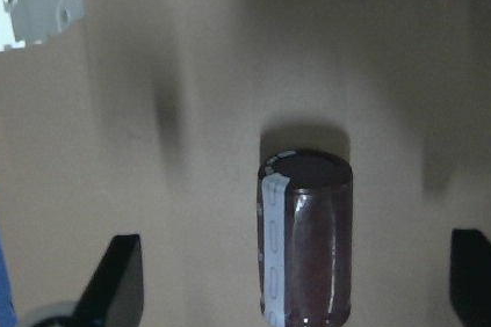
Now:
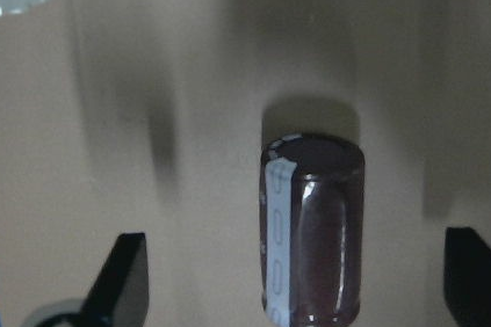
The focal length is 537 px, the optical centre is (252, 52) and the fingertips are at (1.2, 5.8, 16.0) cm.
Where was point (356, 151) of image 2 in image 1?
[346, 166]
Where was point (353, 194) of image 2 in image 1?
[342, 206]
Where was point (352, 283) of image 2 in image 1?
[342, 288]
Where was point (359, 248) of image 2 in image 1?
[349, 254]
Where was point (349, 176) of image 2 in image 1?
[339, 190]
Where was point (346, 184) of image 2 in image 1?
[336, 197]
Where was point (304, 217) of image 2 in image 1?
[297, 227]
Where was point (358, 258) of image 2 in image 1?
[348, 263]
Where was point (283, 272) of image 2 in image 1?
[278, 278]
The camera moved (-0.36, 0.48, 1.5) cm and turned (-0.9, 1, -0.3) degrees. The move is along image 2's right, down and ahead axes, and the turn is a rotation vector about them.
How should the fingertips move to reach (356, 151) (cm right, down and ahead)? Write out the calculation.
In image 1: (346, 166)
Lens distortion: small
Corrected for the turn = (346, 166) rotated by (0.9, -1, 0.3) degrees = (336, 157)
Disparity in x = 336 − 356 = -20 px
Pixels from centre = 336 − 252 = 84 px
Depth = (focal length × move right − pixels from centre × move ahead) ÷ disparity = (537 × (-0.36) − 84 × 1.5) ÷ (-20) = (-193.32 − 126) ÷ (-20) = -319.32 ÷ (-20) = 16.0 cm
Right of the camera = (x − centre x) × depth ÷ focal length = (356 − 252) × 16.0 ÷ 537 = 3.1 cm
Down from the camera = (y − centre y) × depth ÷ focal length = (151 − 52) × 16.0 ÷ 537 = 2.9 cm
From the fingertips = (right, down, depth) − fingertips = (3.1, 2.9, 16.0) − (1.2, 5.8, 16.0) = (1.9, -2.9, 0.0) cm
Between the fingers? no
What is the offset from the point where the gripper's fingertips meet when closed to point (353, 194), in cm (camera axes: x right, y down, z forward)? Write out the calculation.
In image 1: (342, 206)
Lens distortion: small
Corrected for the turn = (342, 206) rotated by (0.9, -1, 0.3) degrees = (331, 197)
Disparity in x = 331 − 353 = -22 px
Pixels from centre = 331 − 252 = 79 px
Depth = (focal length × move right − pixels from centre × move ahead) ÷ disparity = (537 × (-0.36) − 79 × 1.5) ÷ (-22) = (-193.32 − 118.5) ÷ (-22) = -311.82 ÷ (-22) = 14.2 cm
Right of the camera = (x − centre x) × depth ÷ focal length = (353 − 252) × 14.2 ÷ 537 = 2.7 cm
Down from the camera = (y − centre y) × depth ÷ focal length = (194 − 52) × 14.2 ÷ 537 = 3.8 cm
From the fingertips = (right, down, depth) − fingertips = (2.7, 3.8, 14.2) − (1.2, 5.8, 16.0) = (1.5, -2.0, -1.8) cm
Between the fingers? no
